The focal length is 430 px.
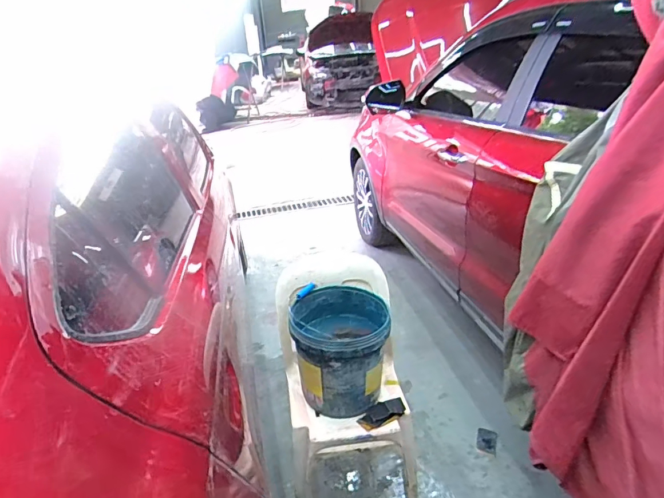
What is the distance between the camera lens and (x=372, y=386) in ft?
4.57

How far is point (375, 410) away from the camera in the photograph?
54.23 inches

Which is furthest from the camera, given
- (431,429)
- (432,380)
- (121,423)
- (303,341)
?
(432,380)

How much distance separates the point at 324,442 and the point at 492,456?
0.79 meters

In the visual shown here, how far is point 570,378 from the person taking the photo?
3.694ft

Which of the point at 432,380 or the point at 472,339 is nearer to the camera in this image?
the point at 432,380

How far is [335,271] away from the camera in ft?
5.13

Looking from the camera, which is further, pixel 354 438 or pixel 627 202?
pixel 354 438

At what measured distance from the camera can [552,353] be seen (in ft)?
3.93

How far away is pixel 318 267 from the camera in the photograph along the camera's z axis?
1.56 meters

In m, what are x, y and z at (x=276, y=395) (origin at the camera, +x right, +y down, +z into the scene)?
(-0.273, 0.704, 2.073)

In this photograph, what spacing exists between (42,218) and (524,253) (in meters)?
1.31

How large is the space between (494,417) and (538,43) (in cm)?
147.2

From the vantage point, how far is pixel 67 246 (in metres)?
0.60

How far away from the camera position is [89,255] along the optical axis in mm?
638

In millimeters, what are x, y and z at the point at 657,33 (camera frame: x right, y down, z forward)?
(773, -516, 1119)

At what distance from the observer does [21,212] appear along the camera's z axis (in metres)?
0.54

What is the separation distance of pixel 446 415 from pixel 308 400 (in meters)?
0.80

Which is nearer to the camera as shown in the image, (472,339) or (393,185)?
(472,339)

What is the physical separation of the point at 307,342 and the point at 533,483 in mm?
1037

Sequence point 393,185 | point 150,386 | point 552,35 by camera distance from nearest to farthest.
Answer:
point 150,386 < point 552,35 < point 393,185

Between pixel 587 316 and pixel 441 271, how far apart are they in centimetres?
108.9

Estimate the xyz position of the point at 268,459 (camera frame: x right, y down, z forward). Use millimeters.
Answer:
(-260, 855, 1744)
